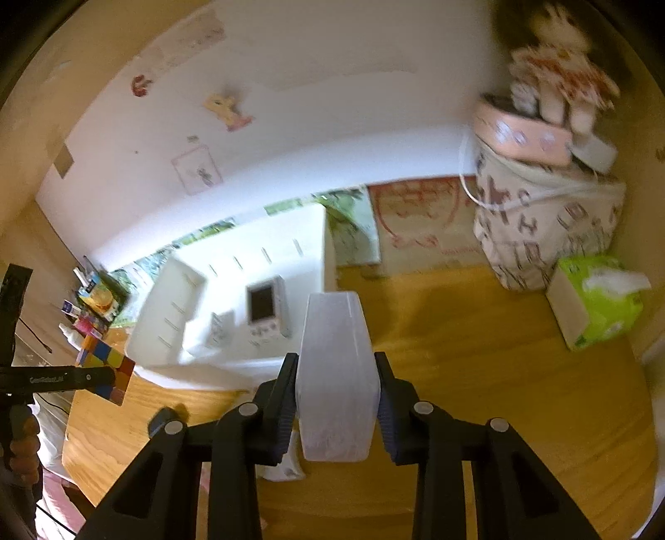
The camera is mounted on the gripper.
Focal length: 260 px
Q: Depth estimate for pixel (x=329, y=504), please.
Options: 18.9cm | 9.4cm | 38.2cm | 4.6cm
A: 18.9cm
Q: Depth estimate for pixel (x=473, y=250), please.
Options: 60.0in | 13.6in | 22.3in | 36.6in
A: 13.6in
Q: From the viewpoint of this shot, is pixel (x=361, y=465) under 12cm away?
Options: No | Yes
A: No
